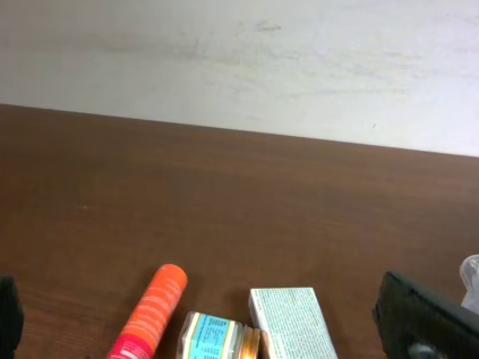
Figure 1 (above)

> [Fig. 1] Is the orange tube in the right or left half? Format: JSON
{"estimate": "left"}
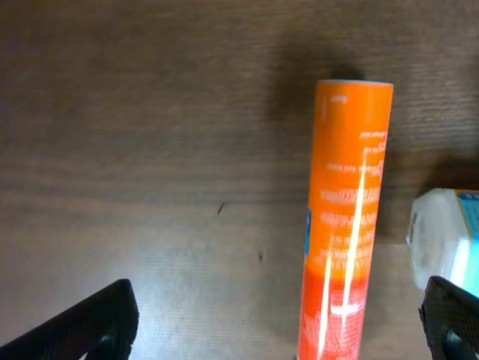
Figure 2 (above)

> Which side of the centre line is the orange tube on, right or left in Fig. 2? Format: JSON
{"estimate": "right"}
